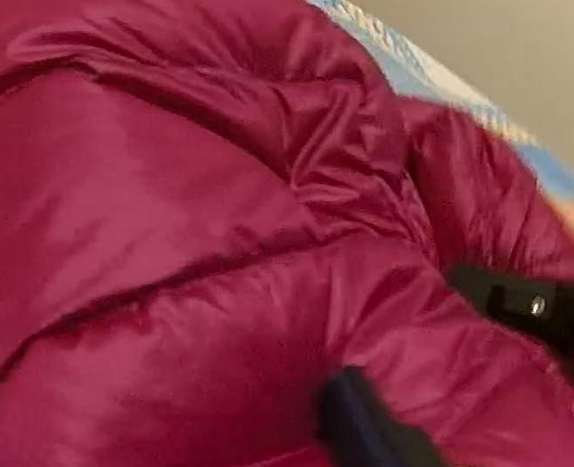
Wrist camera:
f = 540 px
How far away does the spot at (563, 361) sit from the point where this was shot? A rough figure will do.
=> Somewhere near 7 in.
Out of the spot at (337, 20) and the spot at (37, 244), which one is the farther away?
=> The spot at (337, 20), by depth.
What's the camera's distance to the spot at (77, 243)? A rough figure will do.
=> Somewhere near 4 in.
